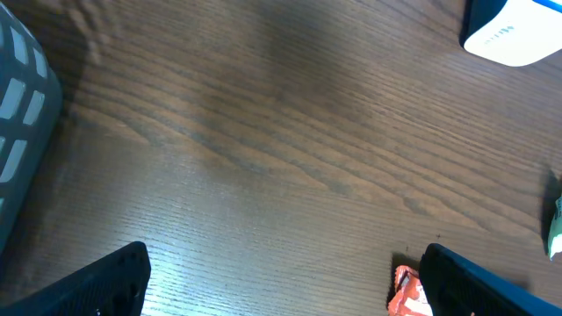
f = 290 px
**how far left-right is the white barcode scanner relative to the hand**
22.6 cm right

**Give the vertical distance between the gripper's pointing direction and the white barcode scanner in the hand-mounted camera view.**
5.8 cm up

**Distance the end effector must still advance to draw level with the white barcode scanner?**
Approximately 23.3 cm

